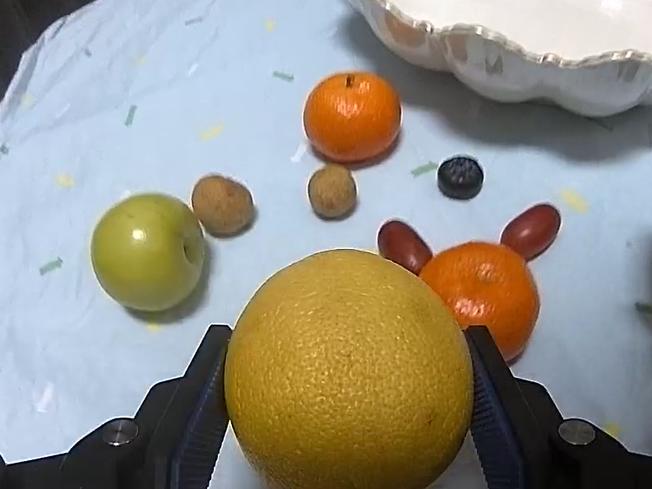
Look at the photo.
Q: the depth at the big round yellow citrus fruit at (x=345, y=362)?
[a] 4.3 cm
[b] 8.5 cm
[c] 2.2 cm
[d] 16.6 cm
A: b
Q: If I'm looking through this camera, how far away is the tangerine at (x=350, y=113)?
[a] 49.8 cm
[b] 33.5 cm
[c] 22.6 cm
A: c
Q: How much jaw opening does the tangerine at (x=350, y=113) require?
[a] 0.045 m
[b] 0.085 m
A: a
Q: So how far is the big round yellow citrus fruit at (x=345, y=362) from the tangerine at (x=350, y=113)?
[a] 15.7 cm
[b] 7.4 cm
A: a
